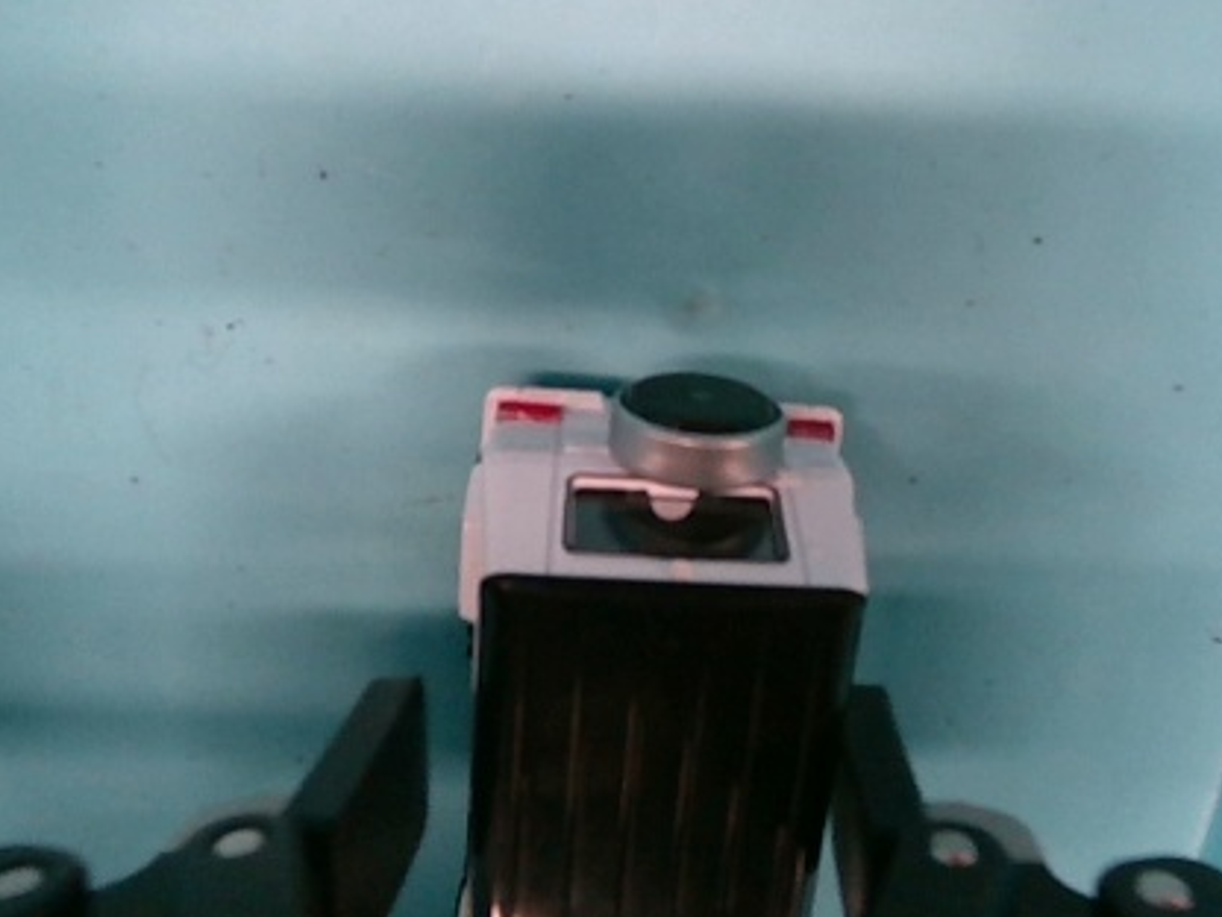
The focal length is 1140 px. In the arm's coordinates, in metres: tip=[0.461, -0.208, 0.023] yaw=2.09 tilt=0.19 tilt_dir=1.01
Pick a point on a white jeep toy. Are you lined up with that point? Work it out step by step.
White jeep toy: at (665, 651)
Going straight down, the gripper lands at: (634, 744)
Gap right in the picture: about 0.004 m
Gap up in the picture: about 0.033 m
Picture right, in the arm's axes = (cos(yaw), sin(yaw)) = (cos(2.09), sin(2.09)) = (-0.496, 0.868)
Picture up, in the arm's axes = (-sin(yaw), cos(yaw)) = (-0.868, -0.496)
Move = gap right * picture right + gap up * picture up = 0.004 * (-0.496, 0.868) + 0.033 * (-0.868, -0.496) = (-0.031, -0.013) m
Goal = tip + move = (0.461, -0.208) + (-0.031, -0.013) = (0.430, -0.221) m
Length of the move = sqrt((-0.031)^2 + (-0.013)^2) = 0.034 m
Lined up (within 0.02 m)? 0.034 >= 0.02, so no
